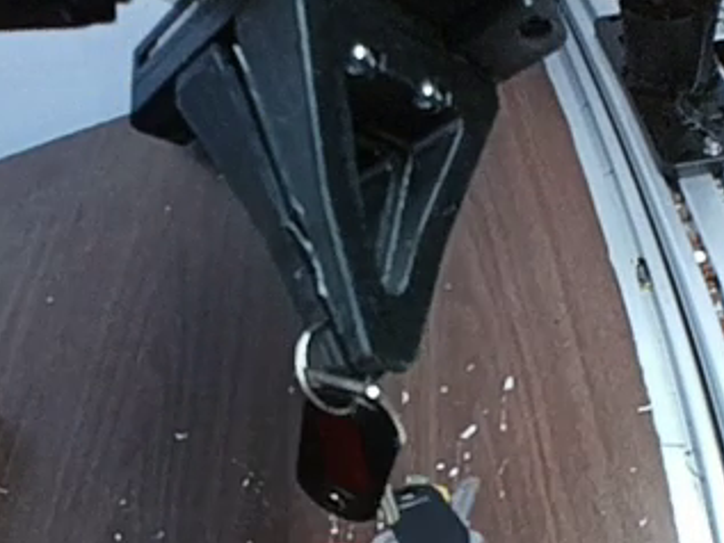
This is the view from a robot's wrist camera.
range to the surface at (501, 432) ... 35.4 centimetres
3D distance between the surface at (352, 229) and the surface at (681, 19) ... 37.8 centimetres
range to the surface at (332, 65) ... 15.3 centimetres
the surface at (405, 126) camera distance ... 17.7 centimetres
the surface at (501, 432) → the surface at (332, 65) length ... 24.4 centimetres
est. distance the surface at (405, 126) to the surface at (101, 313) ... 38.2 centimetres
